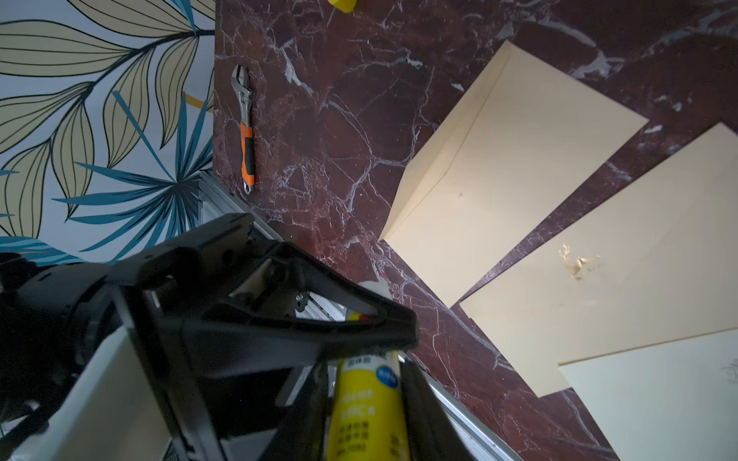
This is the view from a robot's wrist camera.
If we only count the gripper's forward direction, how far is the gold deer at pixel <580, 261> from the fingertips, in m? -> 0.120 meters
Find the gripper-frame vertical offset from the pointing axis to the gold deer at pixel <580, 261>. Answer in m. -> down by 0.033 meters
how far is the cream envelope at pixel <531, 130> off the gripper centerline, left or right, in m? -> right by 0.140 meters
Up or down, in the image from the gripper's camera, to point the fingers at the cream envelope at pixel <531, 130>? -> up
